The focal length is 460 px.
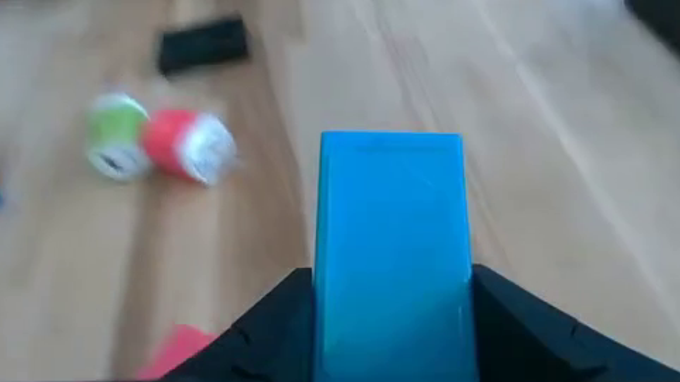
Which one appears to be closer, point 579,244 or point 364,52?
point 579,244

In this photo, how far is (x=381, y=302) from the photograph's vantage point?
0.296 feet

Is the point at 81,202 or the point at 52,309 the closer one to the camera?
the point at 52,309

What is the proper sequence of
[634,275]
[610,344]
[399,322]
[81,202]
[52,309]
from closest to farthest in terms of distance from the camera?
[610,344] → [399,322] → [634,275] → [52,309] → [81,202]

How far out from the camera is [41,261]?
226 millimetres

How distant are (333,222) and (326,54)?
229 mm

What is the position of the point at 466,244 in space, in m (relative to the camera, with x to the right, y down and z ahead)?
(0.027, 0.011, 0.096)

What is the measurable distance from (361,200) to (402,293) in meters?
0.022

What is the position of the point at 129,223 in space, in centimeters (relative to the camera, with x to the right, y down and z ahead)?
(-10.7, 1.7, 23.4)

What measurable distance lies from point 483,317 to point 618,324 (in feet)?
0.377

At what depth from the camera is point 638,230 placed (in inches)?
7.51

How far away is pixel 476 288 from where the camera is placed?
0.092 metres

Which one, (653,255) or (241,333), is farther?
(653,255)

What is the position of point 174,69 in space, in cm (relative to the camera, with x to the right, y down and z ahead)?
(-11.0, -8.1, 30.9)

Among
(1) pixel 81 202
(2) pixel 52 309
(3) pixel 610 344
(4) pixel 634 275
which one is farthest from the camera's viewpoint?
(1) pixel 81 202

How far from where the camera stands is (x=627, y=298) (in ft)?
0.567

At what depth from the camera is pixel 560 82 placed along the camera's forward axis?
25.7 centimetres

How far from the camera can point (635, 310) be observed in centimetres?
16.9

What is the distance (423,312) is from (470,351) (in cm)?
1.1

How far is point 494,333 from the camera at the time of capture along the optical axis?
81 mm

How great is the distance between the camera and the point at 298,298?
0.282 ft

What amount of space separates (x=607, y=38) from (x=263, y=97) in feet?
0.703

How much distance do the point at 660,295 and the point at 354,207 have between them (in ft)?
0.481
